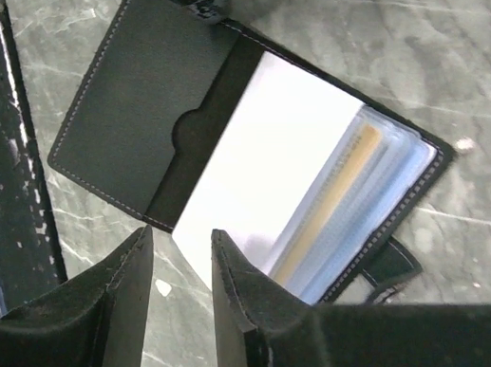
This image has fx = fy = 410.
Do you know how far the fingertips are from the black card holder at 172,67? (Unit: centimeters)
about 8.4 centimeters
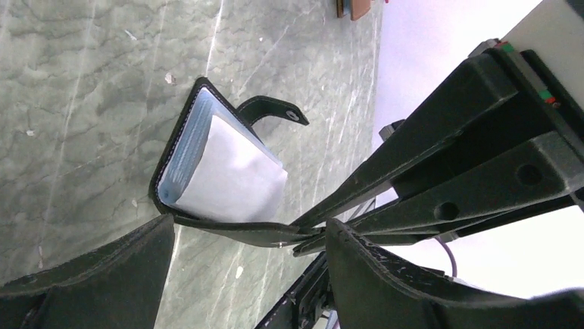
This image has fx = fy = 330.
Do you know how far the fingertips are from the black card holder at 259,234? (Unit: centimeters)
about 2.3 centimeters
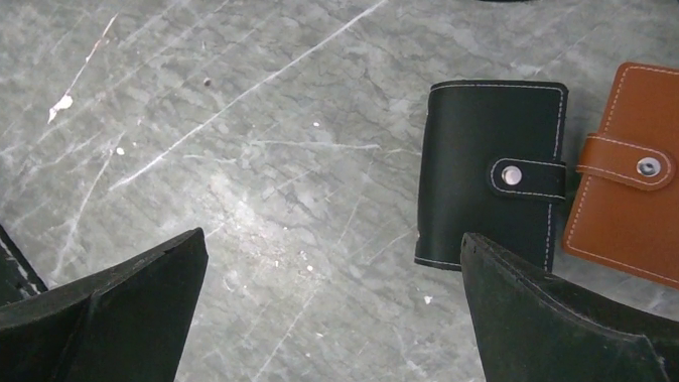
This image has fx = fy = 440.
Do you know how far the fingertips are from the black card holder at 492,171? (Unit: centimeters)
about 11.4 centimeters
